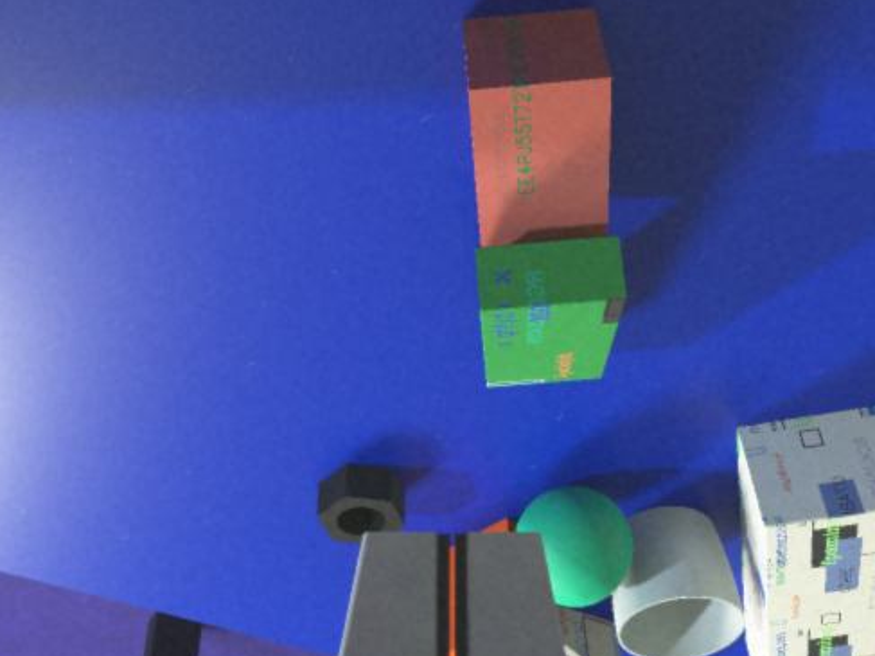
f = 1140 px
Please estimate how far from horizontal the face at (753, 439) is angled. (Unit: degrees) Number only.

90

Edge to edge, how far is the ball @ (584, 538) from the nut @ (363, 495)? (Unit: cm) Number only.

5.5

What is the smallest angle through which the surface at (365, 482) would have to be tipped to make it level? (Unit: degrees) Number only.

90

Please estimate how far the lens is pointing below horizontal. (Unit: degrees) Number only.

44

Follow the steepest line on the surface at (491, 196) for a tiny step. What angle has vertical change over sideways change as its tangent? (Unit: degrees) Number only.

0

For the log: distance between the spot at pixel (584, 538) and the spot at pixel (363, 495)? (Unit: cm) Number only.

10.8

